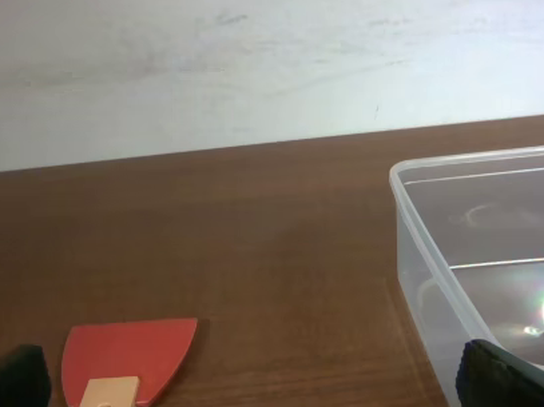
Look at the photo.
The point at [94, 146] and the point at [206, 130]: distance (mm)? 164
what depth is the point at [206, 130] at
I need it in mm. 609
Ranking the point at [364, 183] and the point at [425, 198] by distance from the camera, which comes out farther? point at [364, 183]
